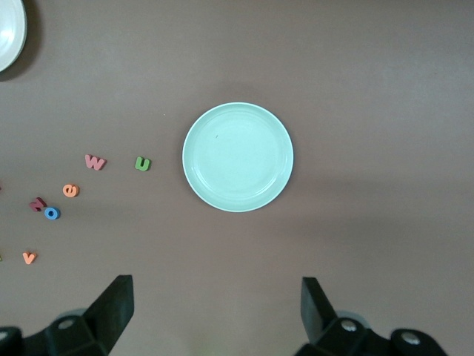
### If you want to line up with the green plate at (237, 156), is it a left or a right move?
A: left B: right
B

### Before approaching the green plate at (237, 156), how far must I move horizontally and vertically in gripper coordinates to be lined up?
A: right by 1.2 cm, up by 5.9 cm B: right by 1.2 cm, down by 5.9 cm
A

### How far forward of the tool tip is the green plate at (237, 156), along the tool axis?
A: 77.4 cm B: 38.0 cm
B

